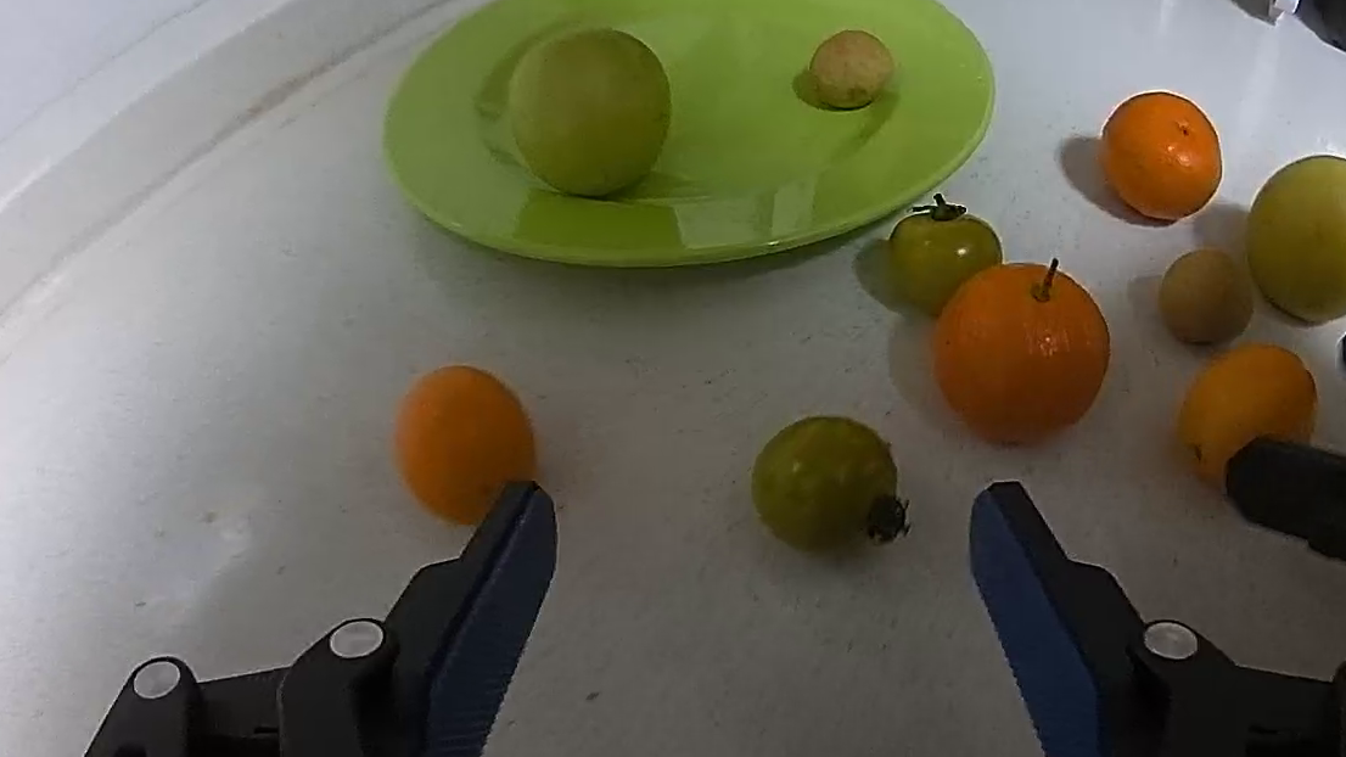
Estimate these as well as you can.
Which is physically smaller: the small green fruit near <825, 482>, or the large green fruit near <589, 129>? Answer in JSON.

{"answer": "small green fruit"}

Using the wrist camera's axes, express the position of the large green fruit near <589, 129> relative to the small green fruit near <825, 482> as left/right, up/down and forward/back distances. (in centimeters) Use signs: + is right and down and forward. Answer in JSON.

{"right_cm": -5.9, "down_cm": -8.1, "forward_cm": 6.1}

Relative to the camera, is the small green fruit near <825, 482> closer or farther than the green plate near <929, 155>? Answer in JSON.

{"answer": "closer"}

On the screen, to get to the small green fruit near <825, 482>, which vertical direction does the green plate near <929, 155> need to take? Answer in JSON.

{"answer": "down"}

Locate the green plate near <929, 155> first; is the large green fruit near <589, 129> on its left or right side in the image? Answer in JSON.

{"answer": "left"}

